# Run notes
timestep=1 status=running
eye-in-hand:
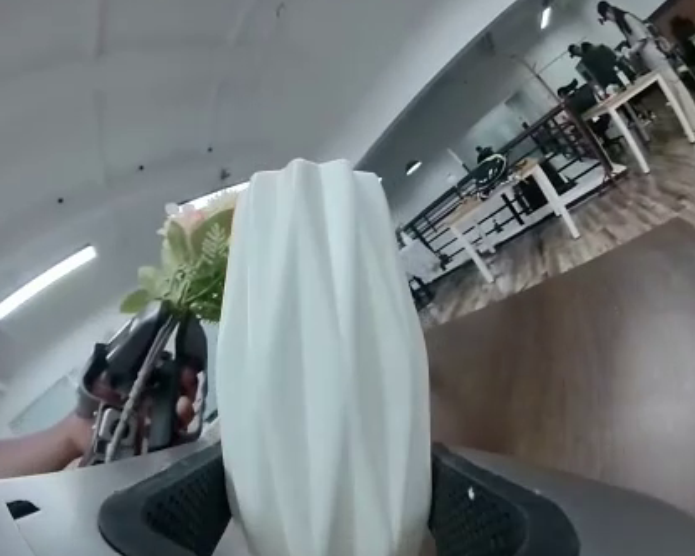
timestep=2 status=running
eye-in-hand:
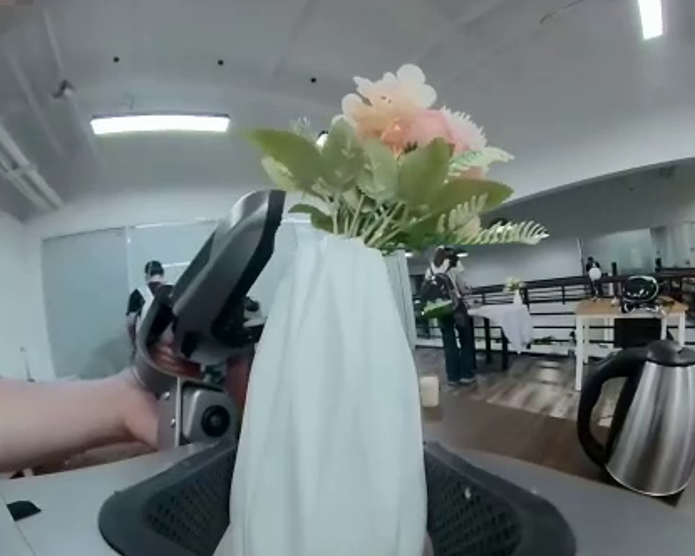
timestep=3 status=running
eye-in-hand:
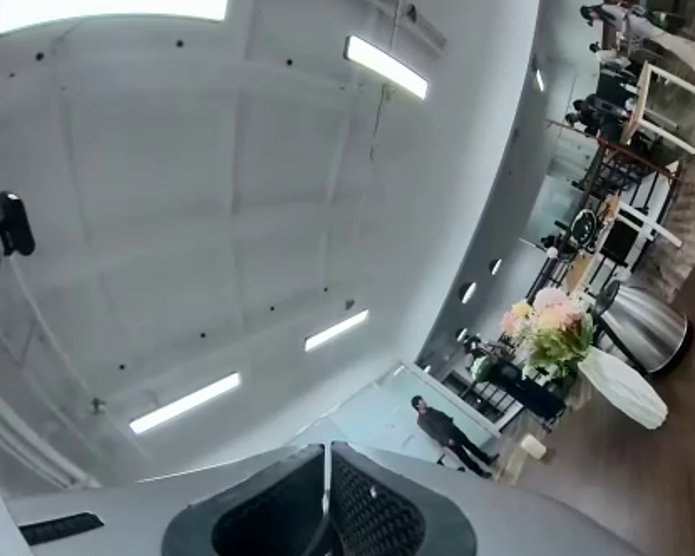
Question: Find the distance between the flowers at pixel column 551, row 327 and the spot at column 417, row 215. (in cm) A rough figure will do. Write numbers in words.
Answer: Three hundred seventy-six centimetres

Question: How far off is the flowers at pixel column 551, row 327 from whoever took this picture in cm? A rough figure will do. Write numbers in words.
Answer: Thirty-six centimetres

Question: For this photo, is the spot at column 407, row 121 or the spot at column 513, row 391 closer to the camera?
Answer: The spot at column 513, row 391

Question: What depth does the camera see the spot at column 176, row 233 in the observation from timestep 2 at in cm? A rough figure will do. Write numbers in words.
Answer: Two hundred sixty-one centimetres

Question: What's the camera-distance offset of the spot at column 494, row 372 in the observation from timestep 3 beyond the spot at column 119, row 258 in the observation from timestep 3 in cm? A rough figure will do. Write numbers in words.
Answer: Sixty-nine centimetres

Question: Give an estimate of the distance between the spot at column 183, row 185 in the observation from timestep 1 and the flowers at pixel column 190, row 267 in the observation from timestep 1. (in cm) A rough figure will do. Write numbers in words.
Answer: Three hundred seventy-seven centimetres

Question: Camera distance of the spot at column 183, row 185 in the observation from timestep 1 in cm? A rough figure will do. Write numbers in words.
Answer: Three hundred five centimetres

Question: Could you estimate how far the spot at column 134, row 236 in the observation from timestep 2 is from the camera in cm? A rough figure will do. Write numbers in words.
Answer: Two hundred thirty-four centimetres

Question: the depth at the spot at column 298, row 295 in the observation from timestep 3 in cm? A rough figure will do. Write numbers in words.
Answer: Three hundred sixty-six centimetres

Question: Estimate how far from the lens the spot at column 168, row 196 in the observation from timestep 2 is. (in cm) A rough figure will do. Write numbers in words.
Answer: Two hundred sixty-two centimetres

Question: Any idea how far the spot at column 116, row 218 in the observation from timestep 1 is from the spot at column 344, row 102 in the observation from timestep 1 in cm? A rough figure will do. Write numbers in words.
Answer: Three hundred twenty-one centimetres

